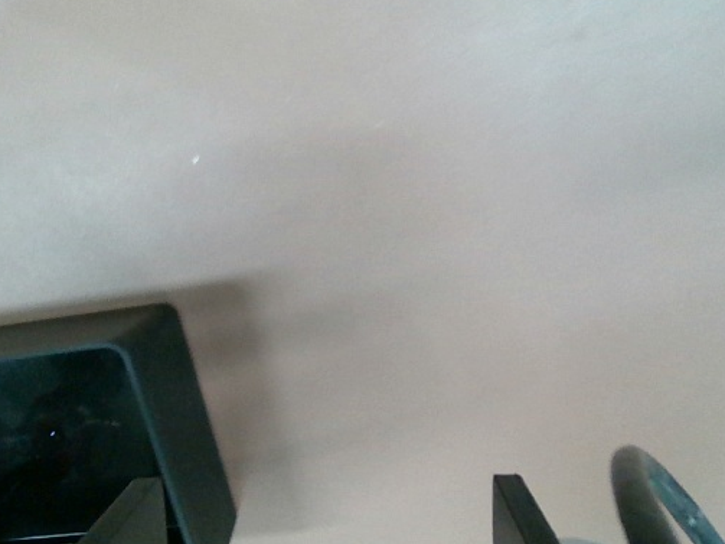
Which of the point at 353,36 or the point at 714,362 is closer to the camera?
the point at 353,36

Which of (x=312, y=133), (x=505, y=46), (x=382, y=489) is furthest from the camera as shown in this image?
(x=382, y=489)

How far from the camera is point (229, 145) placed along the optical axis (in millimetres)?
424

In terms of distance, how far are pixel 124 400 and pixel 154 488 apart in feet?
1.212

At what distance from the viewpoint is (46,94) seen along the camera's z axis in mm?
427

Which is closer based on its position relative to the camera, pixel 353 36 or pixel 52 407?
pixel 353 36

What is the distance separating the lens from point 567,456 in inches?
18.76

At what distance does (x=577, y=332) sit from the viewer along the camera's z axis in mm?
442

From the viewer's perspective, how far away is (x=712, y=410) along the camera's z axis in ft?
1.477

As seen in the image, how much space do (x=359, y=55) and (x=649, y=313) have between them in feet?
0.965

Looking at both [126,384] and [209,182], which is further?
[126,384]

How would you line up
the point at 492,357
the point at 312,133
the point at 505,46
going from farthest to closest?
1. the point at 492,357
2. the point at 312,133
3. the point at 505,46

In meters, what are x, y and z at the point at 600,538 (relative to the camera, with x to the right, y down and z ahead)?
(0.216, 0.243, 0.498)

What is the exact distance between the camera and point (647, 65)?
0.378 m

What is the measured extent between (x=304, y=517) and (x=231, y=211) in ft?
0.974

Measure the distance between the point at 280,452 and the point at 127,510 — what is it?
392 mm

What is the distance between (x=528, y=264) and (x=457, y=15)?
187 millimetres

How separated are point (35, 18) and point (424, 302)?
14.19 inches

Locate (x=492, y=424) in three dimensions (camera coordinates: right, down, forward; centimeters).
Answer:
(11.1, 13.1, 47.5)

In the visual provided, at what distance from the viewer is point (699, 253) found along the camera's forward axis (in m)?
0.413

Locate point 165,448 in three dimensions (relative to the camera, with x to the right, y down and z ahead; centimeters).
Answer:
(-13.9, 12.4, 39.0)

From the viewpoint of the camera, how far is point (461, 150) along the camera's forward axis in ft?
1.340

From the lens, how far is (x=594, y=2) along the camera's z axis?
1.215 feet
